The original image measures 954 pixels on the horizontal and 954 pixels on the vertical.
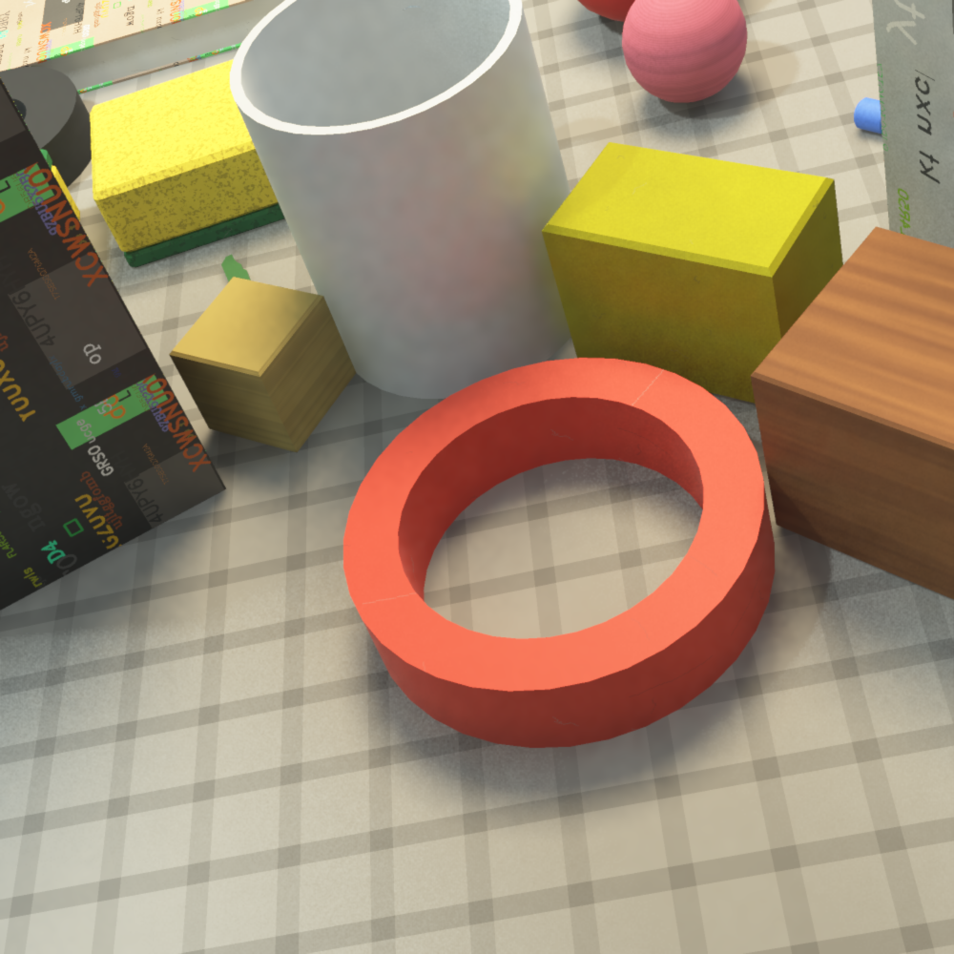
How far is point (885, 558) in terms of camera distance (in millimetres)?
378

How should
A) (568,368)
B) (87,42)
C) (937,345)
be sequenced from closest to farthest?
(937,345)
(568,368)
(87,42)

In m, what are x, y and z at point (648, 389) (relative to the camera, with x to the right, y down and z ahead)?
(0.044, -0.022, 0.408)

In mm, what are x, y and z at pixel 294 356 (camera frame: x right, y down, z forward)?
(-51, -34, 447)

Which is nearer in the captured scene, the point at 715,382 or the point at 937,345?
the point at 937,345

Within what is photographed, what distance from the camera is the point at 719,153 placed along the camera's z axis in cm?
50.2

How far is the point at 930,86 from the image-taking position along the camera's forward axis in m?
0.390

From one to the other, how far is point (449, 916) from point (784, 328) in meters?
0.165

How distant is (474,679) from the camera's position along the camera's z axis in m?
0.361

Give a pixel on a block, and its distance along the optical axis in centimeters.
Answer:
[691,261], 39.8 centimeters

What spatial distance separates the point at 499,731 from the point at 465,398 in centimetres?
9.5

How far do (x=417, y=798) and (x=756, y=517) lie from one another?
0.336 ft

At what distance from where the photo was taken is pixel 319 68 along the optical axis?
1.494ft

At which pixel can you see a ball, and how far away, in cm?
(684, 46), 49.5 cm

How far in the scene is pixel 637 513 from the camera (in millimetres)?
413

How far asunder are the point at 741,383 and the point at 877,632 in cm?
8.3

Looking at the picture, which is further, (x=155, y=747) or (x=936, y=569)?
(x=155, y=747)

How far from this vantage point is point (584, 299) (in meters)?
0.432

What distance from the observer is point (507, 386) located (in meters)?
0.421
